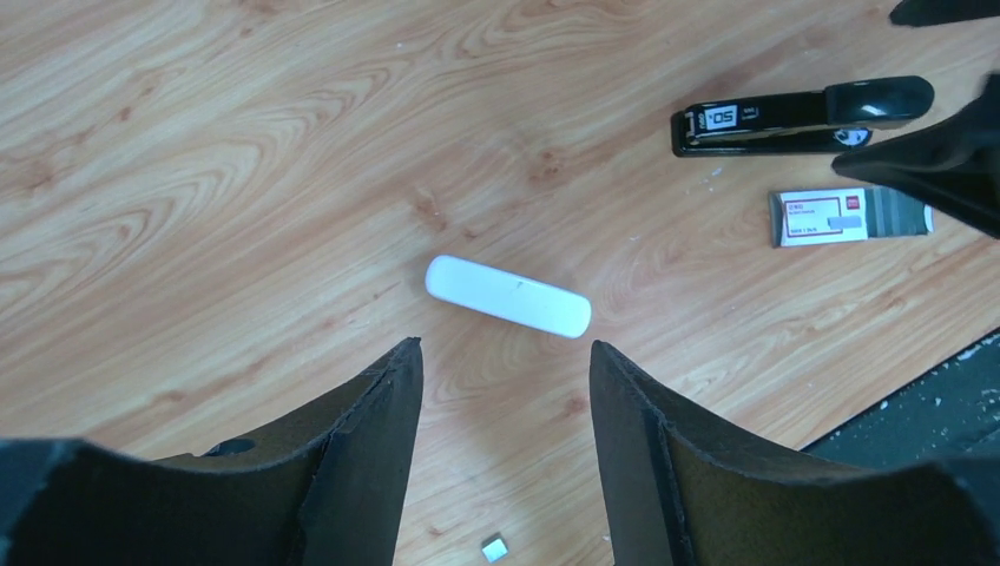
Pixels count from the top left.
how long is the thing, the white oblong bar
Report lengths in cm. No need to be exact.
10

In the real world, how wide is the white oblong bar? Report lengths in cm. No need to be exact.
3

Measure how far the black stapler at pixel <793, 123> and the white oblong bar at pixel <512, 297> are from each other. Report lengths in cm. No need to be exact.
21

